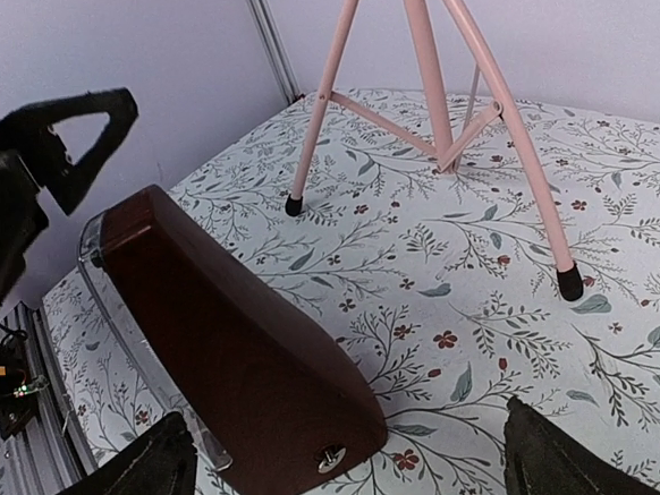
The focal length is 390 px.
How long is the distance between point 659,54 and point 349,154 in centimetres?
46.5

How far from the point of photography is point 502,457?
8.2 cm

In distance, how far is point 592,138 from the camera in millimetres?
396

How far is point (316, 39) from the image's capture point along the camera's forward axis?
0.715m

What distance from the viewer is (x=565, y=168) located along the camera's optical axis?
37.2cm

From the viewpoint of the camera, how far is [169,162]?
28.14 inches

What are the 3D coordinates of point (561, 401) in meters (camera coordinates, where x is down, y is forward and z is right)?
(0.102, 0.207, 0.150)

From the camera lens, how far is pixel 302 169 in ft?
1.356

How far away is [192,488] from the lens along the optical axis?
3.22 inches

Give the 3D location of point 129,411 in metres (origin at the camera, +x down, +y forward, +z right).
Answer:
(0.155, 0.308, -0.188)

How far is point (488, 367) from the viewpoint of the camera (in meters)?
0.246

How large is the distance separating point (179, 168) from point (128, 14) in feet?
1.075

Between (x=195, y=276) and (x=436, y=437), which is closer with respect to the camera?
(x=195, y=276)

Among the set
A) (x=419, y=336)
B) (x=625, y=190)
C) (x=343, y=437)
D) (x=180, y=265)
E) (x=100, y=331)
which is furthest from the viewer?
(x=100, y=331)

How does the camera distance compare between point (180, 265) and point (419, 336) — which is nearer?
point (180, 265)

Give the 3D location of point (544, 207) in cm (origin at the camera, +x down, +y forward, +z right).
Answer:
(-2.7, 24.4, 15.2)

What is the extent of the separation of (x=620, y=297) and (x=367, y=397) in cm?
21.2

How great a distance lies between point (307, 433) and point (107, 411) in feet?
0.825

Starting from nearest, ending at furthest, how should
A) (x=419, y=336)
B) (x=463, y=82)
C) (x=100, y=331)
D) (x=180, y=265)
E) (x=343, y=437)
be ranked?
(x=180, y=265)
(x=343, y=437)
(x=419, y=336)
(x=100, y=331)
(x=463, y=82)

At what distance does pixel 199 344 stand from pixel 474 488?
17.9 cm

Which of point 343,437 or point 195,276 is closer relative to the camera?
point 195,276

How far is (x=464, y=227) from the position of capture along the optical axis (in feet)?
1.175

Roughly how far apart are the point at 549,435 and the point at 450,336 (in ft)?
0.697
